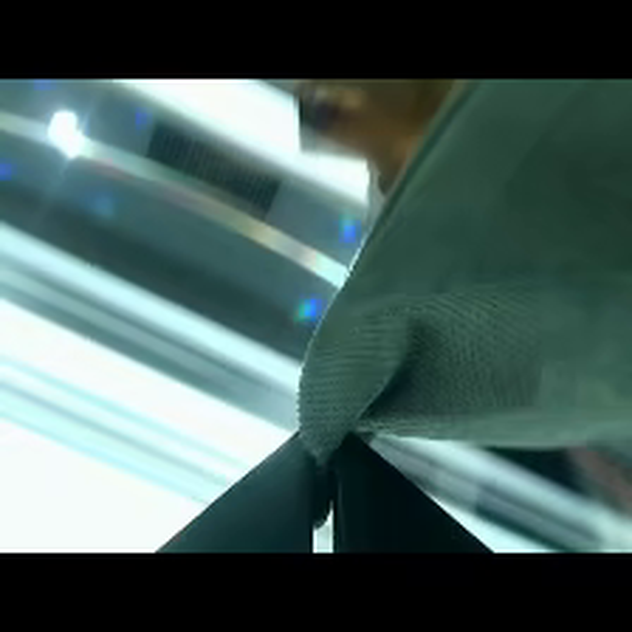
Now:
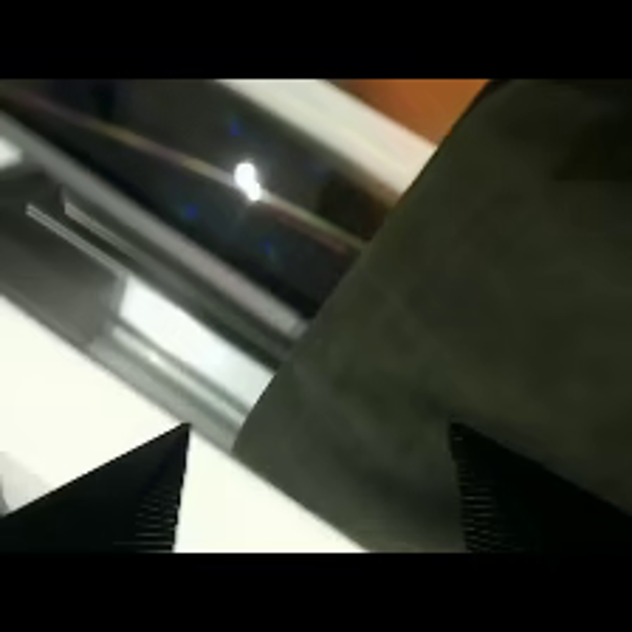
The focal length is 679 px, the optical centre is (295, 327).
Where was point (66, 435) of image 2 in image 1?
out of view
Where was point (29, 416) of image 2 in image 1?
out of view
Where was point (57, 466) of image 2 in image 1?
out of view
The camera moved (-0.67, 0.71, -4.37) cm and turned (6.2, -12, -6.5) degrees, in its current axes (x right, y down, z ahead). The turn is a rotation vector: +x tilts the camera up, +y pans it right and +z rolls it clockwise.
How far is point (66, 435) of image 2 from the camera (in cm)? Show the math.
Match in image 1: out of view, so can't triangulate
Depth by eye ≈ 43.6 cm
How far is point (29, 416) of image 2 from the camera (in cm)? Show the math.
Match in image 1: out of view, so can't triangulate
Depth by eye ≈ 44.7 cm
